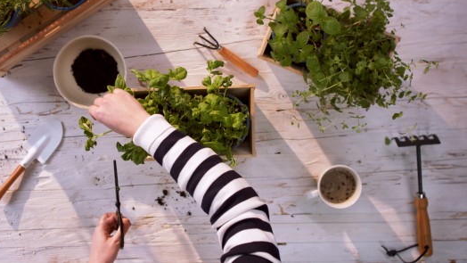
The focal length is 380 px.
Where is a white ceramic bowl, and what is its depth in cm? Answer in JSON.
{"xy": [69, 60], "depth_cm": 75.5}
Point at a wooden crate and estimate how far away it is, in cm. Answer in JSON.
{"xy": [268, 36], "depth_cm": 70.5}
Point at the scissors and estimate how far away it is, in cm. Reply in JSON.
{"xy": [118, 209], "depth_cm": 70.0}
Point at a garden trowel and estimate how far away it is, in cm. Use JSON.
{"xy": [35, 152], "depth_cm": 77.5}
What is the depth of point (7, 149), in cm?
79.8
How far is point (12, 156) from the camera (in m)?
0.80
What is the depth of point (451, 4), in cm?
77.4
